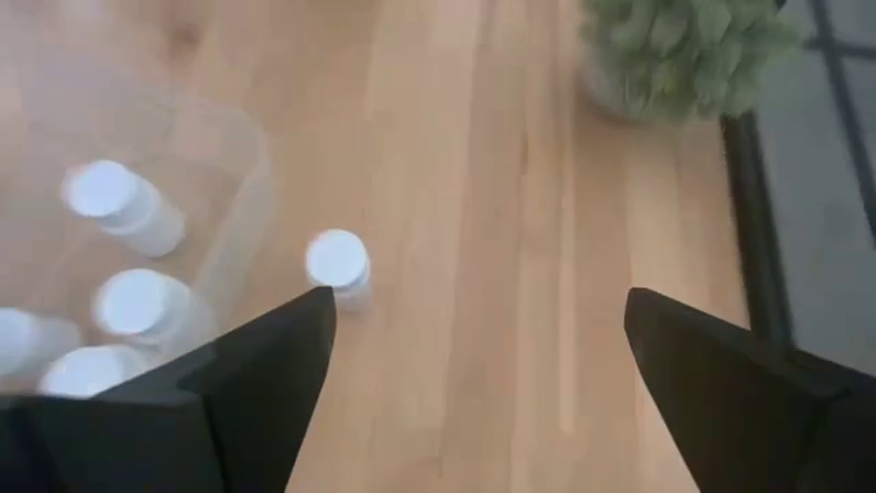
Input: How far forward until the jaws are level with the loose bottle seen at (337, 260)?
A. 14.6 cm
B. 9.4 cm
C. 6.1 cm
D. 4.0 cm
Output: A
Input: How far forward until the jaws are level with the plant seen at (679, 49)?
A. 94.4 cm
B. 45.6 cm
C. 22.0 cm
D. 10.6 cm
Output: C
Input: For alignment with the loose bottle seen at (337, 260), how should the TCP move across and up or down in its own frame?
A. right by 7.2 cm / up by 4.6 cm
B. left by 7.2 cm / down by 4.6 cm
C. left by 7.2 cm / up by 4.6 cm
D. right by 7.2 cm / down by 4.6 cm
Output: B
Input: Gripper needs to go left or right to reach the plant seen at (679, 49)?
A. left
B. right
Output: B
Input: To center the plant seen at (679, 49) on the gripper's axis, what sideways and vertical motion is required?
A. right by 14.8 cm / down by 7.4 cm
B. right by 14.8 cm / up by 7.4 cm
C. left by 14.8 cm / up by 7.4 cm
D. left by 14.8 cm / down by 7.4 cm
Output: B
